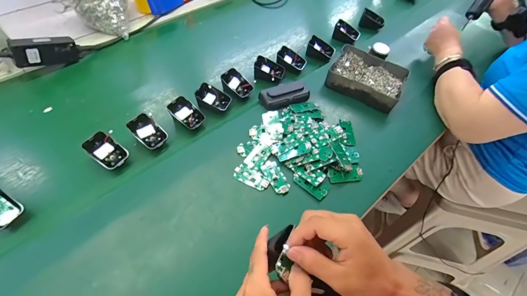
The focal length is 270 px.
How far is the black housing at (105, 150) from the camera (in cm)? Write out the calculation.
Edge pixels: (90, 136), (121, 165)
Actual size ≈ 7.2 cm
Apparent size = √((121 - 90)² + (165 - 136)²) = 42 px
Depth = focal length × actual size / apparent size = 270 × 7.2 / 42 = 46.3 cm
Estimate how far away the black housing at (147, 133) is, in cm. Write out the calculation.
Edge pixels: (133, 119), (161, 145)
Actual size ≈ 7.1 cm
Apparent size = √((161 - 133)² + (145 - 119)²) = 38 px
Depth = focal length × actual size / apparent size = 270 × 7.1 / 38 = 50.4 cm
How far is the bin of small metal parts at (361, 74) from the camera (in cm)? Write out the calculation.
Edge pixels: (329, 67), (400, 96)
Actual size ≈ 17.5 cm
Apparent size = √((400 - 329)² + (96 - 67)²) = 77 px
Depth = focal length × actual size / apparent size = 270 × 17.5 / 77 = 61.4 cm
